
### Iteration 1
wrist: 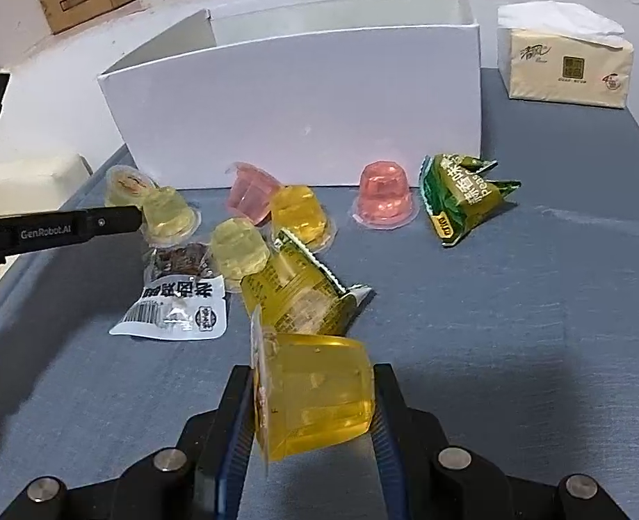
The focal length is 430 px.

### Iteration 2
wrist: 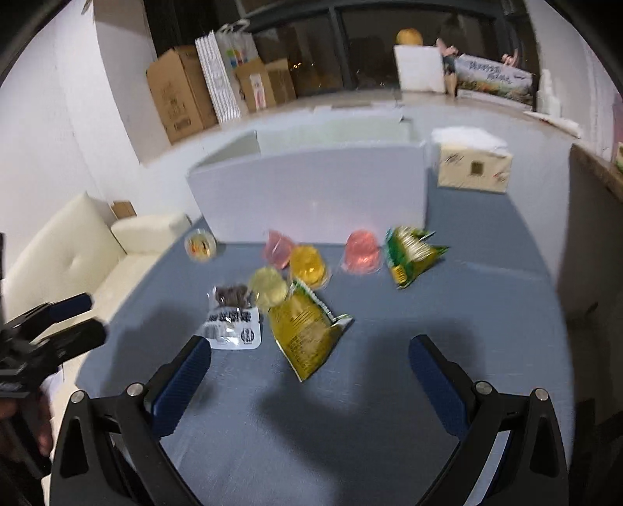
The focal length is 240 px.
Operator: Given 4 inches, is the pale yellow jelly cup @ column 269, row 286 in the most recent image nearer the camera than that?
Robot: no
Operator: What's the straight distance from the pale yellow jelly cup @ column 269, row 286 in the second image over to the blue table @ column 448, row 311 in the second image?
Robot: 6.7 inches
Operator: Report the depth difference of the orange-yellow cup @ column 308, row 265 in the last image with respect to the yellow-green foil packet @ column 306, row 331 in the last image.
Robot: 2.4 inches more distance.
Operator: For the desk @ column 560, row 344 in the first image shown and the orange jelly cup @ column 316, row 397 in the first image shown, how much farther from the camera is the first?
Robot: The desk @ column 560, row 344 in the first image shown is farther by 3.6 inches.
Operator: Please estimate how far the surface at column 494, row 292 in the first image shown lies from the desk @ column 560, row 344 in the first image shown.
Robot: Roughly 1.9 inches.
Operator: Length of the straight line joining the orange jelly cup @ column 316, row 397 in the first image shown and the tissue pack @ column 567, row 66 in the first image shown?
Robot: 15.9 inches or so.
